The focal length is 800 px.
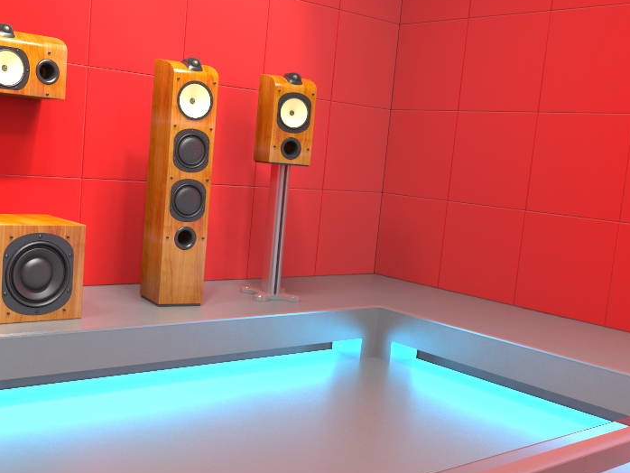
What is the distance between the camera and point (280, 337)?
11.4 feet

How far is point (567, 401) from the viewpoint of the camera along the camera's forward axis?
11.1 ft

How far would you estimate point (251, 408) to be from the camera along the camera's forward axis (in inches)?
115

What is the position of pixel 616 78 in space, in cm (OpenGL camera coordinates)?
(140, 74, -386)

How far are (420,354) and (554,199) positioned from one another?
103 centimetres

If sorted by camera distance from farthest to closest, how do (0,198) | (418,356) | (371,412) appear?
(418,356), (0,198), (371,412)

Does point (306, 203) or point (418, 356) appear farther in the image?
point (306, 203)

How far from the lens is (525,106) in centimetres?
422

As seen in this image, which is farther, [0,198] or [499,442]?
[0,198]

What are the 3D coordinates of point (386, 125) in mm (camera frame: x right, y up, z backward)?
(428, 664, -4885)

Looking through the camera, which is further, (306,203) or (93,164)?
(306,203)

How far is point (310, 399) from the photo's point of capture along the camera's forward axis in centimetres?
311

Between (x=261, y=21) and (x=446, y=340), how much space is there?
1876 mm

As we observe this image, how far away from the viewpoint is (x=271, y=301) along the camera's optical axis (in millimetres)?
3716

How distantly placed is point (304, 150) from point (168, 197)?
0.73 m

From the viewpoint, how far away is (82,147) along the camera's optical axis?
3563 millimetres

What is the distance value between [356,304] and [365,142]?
1.28 m

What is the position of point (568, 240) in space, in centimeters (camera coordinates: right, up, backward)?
(124, -2, -404)

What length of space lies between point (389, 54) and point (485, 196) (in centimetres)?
107

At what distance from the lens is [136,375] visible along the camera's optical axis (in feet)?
10.4

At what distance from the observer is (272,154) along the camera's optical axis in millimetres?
3648

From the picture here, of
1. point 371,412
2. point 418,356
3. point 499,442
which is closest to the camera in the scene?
point 499,442

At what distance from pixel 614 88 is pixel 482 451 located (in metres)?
2.00
